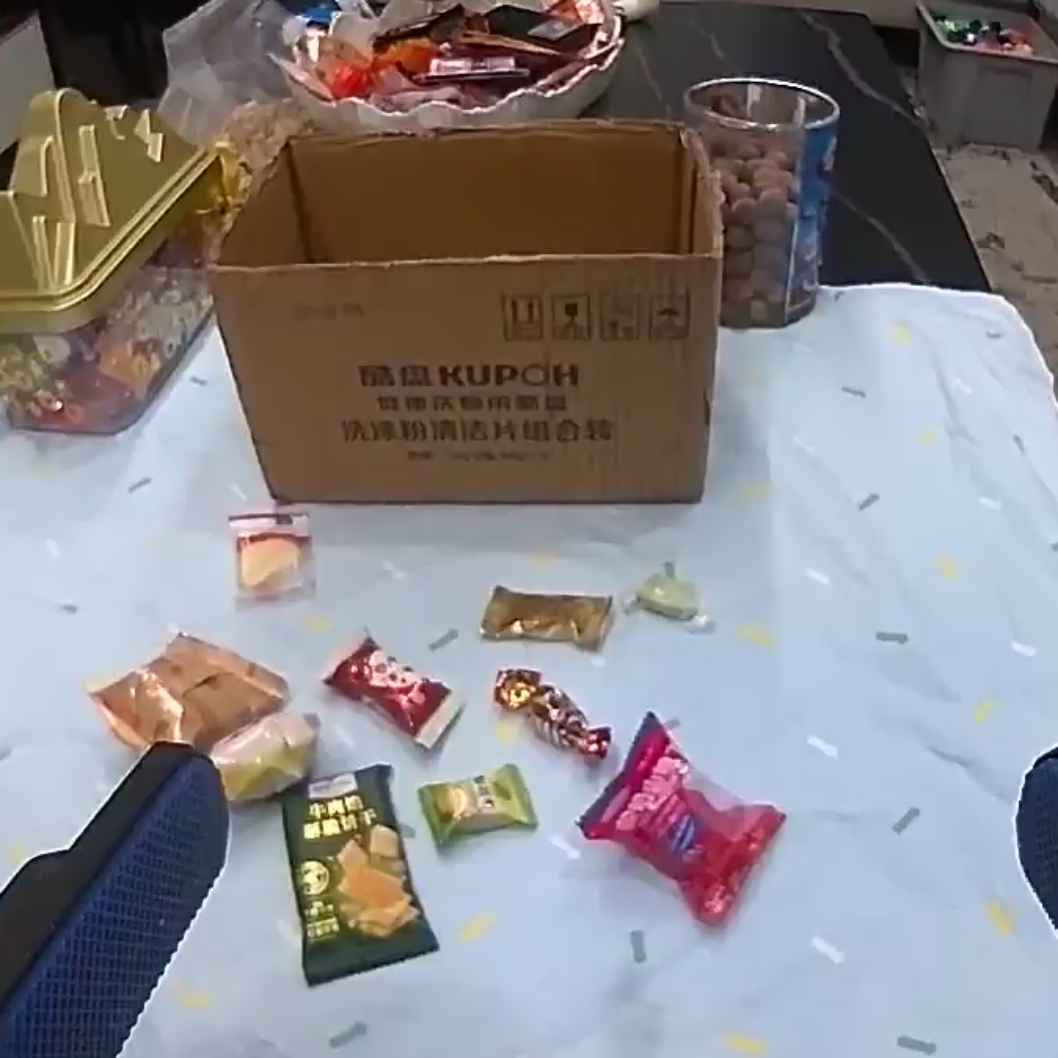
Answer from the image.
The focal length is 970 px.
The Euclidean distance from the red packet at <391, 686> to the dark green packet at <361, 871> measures 9 cm.
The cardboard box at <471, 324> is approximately 23 cm in width.
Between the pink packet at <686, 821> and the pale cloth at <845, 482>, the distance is 24 cm.
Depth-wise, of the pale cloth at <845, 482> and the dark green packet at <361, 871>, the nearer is the dark green packet.
